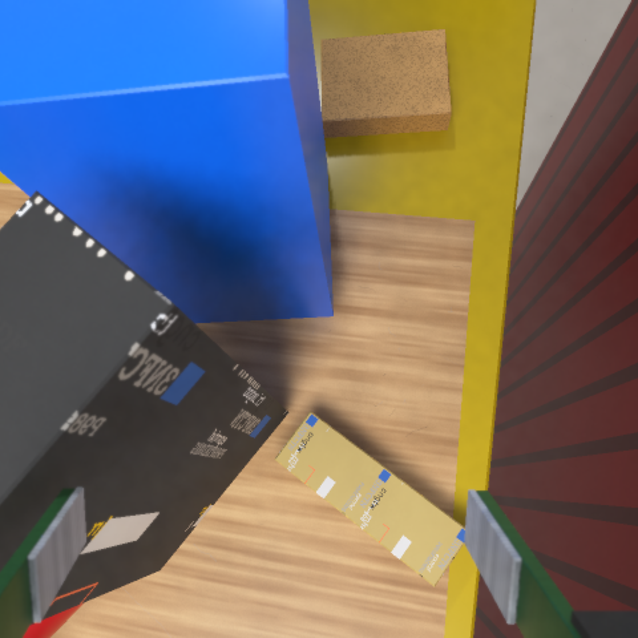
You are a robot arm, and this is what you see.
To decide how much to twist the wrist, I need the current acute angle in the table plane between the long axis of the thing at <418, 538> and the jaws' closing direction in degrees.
approx. 37 degrees
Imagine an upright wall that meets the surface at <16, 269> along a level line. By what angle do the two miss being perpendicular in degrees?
approx. 0 degrees
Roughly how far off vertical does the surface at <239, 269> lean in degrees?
approx. 0 degrees
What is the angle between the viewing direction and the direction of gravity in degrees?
approx. 16 degrees
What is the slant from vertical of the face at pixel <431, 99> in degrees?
approx. 90 degrees
